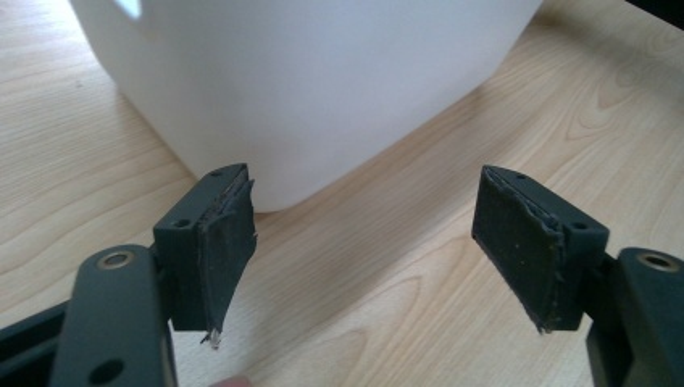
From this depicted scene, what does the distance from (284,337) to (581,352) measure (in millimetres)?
138

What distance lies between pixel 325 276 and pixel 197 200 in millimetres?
93

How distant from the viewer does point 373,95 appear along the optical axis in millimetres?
160

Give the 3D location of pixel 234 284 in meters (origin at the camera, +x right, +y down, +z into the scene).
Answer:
(-0.028, 0.024, 0.091)

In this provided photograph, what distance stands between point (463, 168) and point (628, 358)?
0.17 m

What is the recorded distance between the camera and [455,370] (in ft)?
0.49

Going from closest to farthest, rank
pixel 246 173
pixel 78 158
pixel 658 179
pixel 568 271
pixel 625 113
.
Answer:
pixel 568 271 → pixel 246 173 → pixel 78 158 → pixel 658 179 → pixel 625 113

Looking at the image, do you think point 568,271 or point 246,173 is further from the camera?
point 246,173

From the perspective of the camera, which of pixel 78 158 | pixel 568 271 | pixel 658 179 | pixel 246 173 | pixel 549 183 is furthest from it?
pixel 658 179

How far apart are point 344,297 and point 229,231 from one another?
0.09m

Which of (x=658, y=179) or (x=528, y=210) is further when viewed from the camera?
(x=658, y=179)

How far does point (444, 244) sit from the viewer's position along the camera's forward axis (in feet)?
0.61

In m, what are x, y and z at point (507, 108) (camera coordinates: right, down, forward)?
(0.128, -0.066, 0.270)

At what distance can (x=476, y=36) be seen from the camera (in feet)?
0.64

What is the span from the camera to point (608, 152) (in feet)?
0.86

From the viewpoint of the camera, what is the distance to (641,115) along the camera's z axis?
0.30 meters

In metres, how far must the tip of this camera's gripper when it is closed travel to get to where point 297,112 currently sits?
0.05

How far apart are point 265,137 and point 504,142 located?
0.598 feet

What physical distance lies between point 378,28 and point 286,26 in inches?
1.61

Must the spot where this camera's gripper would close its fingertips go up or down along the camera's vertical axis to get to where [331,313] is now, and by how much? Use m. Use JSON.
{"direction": "down", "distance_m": 0.051}

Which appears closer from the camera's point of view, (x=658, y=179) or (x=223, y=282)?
(x=223, y=282)

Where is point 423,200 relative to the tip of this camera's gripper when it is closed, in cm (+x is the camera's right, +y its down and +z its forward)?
(3.7, 0.2, 8.9)

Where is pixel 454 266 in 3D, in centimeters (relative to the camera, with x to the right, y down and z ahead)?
(5.7, 3.7, 17.9)

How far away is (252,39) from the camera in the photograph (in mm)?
100

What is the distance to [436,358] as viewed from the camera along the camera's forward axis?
150 millimetres

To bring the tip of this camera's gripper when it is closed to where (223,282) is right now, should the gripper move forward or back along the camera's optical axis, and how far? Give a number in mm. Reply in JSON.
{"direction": "back", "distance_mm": 29}

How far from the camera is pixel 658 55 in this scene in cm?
38.6
